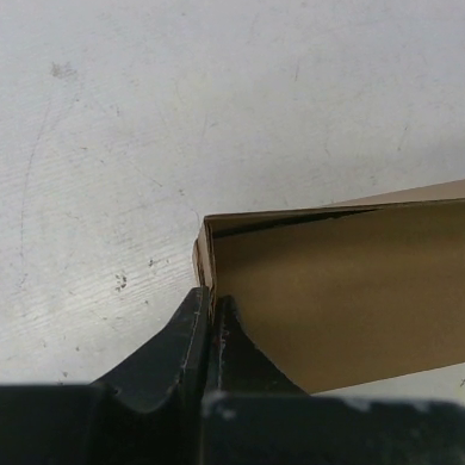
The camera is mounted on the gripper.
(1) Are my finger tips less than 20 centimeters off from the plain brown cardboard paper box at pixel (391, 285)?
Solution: Yes.
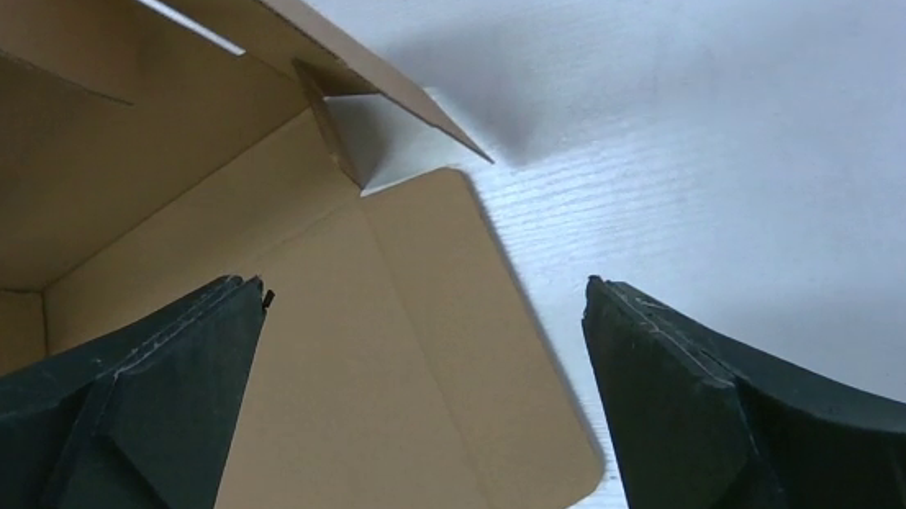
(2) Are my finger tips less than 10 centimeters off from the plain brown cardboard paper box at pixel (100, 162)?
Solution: No.
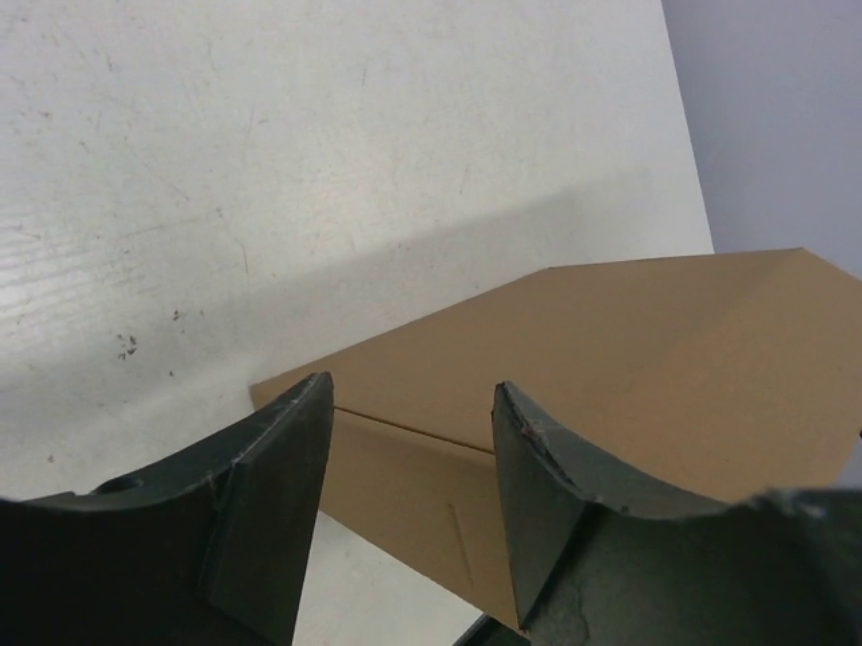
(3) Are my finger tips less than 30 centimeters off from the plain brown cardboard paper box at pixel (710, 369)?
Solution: Yes.
